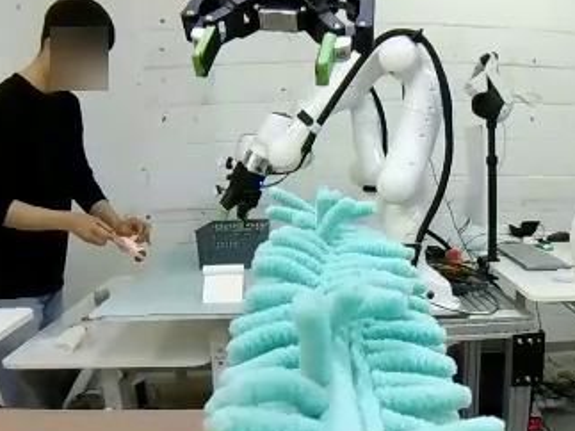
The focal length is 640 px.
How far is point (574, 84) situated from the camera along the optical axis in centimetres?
321.4

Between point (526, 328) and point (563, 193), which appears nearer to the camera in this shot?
point (526, 328)

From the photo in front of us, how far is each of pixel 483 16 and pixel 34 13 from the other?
233.1 centimetres

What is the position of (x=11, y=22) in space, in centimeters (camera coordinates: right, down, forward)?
(-138.0, -101.1, 296.7)

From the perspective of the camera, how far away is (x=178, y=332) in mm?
1782

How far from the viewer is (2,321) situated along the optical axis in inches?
48.20

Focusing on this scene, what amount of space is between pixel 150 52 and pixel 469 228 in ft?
5.89

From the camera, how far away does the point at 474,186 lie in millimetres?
2824

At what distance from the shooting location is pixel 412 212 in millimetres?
1605

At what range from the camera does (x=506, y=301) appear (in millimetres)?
1728

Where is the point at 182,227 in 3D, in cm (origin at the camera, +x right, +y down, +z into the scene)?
(-54.0, 5.2, 327.9)

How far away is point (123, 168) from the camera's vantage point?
3.25 m

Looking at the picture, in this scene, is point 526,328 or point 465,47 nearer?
point 526,328

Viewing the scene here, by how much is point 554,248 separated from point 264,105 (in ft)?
5.43

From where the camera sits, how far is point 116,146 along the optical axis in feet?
10.61

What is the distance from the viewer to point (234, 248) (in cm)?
202.9

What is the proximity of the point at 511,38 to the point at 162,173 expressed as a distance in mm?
1947

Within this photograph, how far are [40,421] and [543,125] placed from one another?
3109 mm

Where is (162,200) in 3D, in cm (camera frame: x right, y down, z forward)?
(-63.9, -8.7, 326.3)

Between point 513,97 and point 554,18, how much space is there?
0.52 meters
